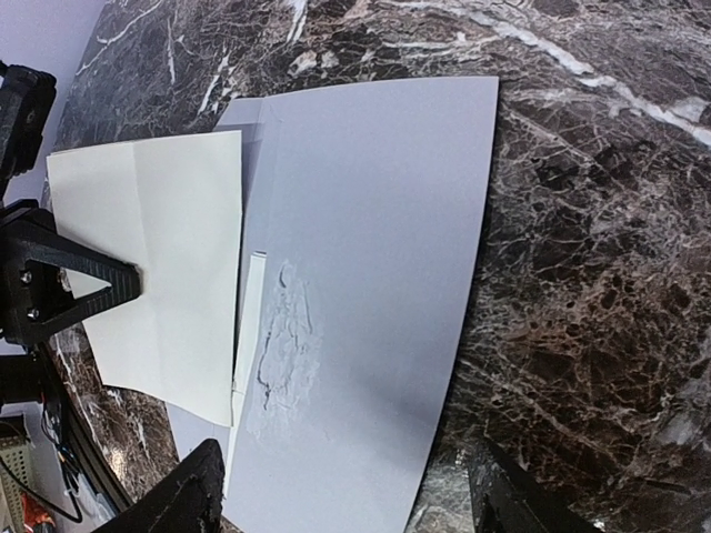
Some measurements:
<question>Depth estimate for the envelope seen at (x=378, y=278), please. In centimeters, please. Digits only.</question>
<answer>13.1</answer>
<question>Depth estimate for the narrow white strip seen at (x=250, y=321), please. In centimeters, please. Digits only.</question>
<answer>16.2</answer>
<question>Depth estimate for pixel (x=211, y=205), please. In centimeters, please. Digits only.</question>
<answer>16.8</answer>
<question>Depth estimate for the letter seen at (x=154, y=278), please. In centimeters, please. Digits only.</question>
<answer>18.1</answer>
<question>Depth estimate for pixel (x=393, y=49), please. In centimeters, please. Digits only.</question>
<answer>13.3</answer>
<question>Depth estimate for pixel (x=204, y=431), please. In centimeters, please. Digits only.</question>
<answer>18.0</answer>
